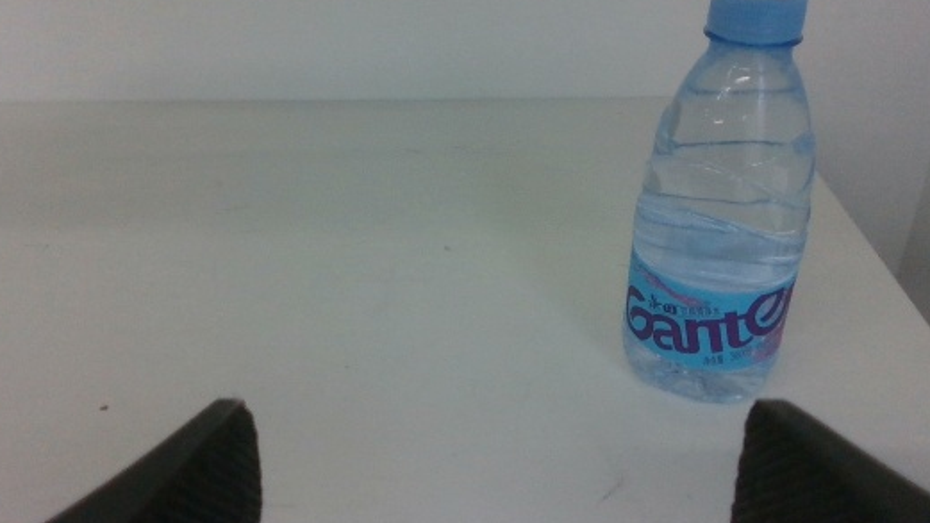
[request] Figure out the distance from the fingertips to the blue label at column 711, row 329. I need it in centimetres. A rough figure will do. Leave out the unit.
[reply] 22
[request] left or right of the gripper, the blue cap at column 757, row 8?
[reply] right
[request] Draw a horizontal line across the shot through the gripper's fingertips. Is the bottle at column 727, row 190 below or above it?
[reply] above
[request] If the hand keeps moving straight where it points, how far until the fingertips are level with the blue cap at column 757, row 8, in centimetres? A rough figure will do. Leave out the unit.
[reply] 17
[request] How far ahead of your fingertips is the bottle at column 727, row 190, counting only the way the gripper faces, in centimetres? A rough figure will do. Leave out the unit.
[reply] 18
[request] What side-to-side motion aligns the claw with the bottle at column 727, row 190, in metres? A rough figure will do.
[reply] right: 0.09
